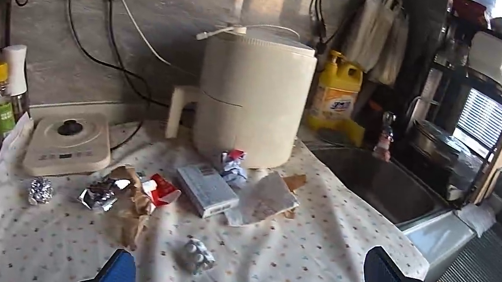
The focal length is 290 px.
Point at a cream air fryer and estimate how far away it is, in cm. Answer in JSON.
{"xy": [256, 100], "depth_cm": 49.5}
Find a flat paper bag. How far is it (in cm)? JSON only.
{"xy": [267, 198], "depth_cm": 46.3}
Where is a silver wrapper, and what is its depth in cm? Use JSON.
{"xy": [99, 194], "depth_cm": 38.3}
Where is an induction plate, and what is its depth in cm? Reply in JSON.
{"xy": [68, 147], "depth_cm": 46.7}
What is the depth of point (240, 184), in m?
0.515
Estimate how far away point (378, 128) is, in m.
0.882
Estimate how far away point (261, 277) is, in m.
0.360
